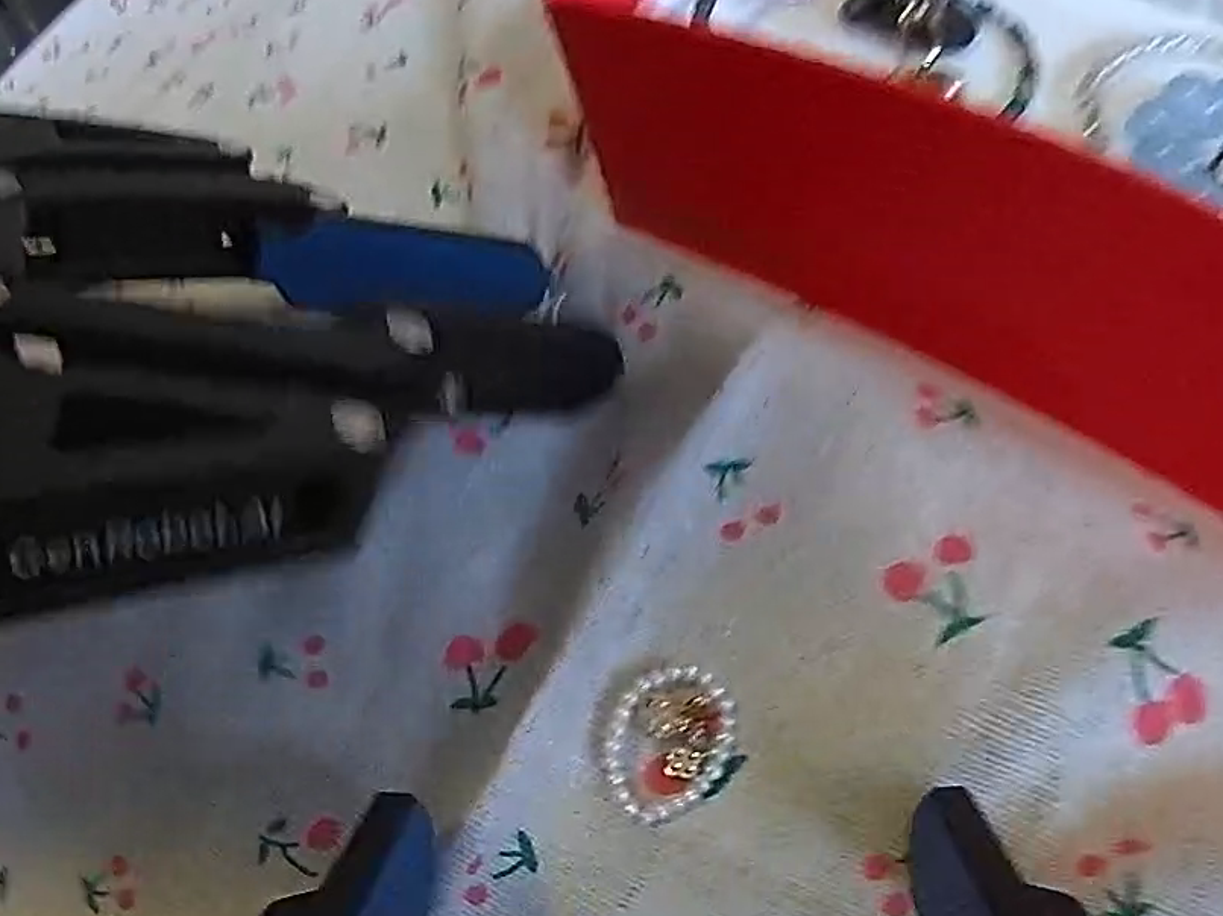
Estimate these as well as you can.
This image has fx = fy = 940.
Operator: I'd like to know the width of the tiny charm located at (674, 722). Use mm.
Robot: 21 mm
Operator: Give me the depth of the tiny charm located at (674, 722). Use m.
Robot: 0.131 m
